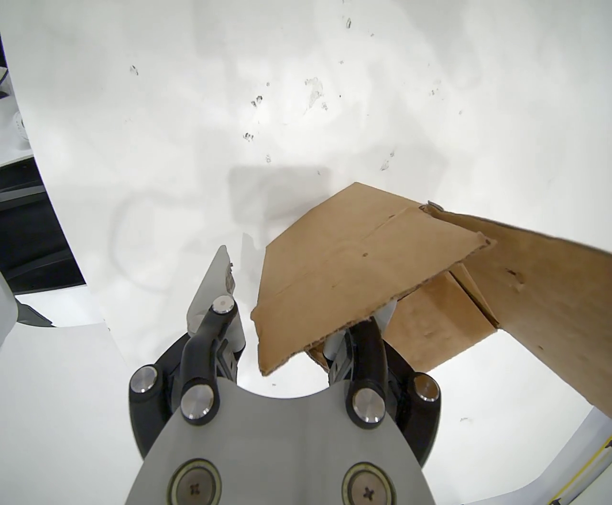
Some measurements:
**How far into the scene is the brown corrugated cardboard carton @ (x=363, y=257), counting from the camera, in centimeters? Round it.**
Roughly 9 centimeters

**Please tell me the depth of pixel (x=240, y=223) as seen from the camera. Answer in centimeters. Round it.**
Roughly 17 centimeters

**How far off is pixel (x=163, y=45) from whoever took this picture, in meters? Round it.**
Roughly 0.13 meters

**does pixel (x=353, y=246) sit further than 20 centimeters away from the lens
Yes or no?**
No

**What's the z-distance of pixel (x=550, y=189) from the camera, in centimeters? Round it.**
Roughly 16 centimeters

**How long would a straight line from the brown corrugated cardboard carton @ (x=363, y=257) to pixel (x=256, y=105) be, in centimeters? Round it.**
Roughly 12 centimeters

